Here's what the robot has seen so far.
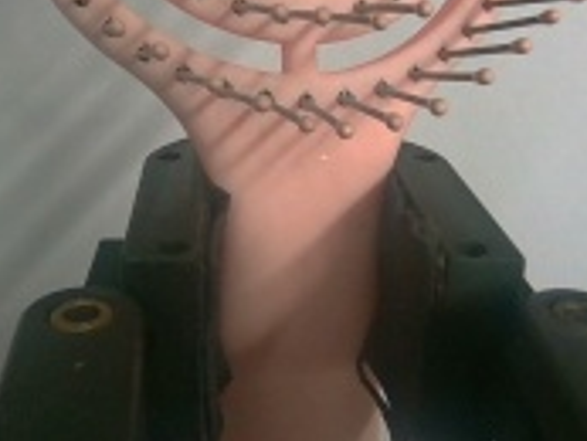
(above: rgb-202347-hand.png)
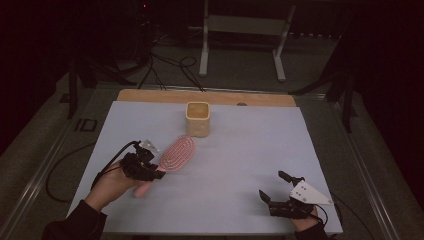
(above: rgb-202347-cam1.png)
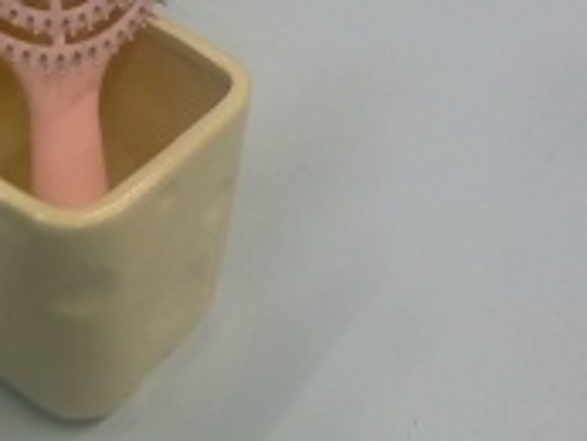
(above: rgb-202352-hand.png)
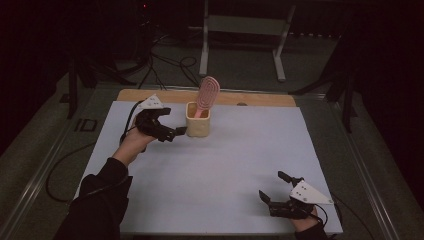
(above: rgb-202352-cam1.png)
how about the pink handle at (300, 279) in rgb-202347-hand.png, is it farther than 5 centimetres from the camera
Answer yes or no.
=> Yes.
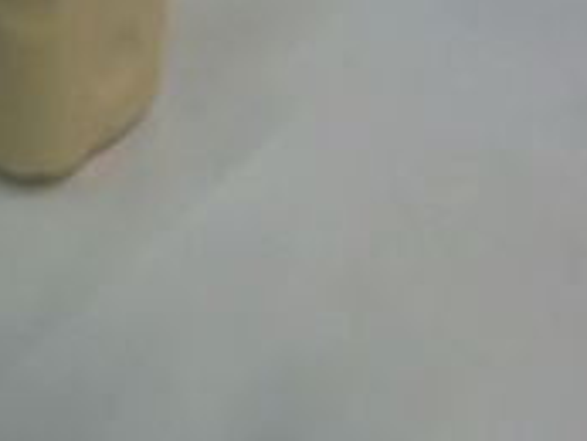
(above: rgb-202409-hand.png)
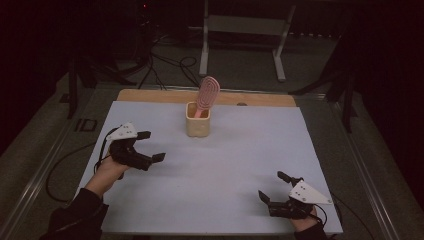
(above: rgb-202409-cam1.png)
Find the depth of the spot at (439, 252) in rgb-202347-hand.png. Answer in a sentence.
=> That's 8.0 centimetres.
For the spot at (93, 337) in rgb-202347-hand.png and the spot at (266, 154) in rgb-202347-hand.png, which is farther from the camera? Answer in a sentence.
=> I think the spot at (266, 154) in rgb-202347-hand.png.
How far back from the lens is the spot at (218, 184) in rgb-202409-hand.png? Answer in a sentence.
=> The camera is 29.7 centimetres from the spot at (218, 184) in rgb-202409-hand.png.
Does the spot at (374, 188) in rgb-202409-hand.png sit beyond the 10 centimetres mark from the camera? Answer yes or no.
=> Yes.
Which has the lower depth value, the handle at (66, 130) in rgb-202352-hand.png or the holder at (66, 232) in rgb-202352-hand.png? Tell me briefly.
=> The holder, by the look of it.
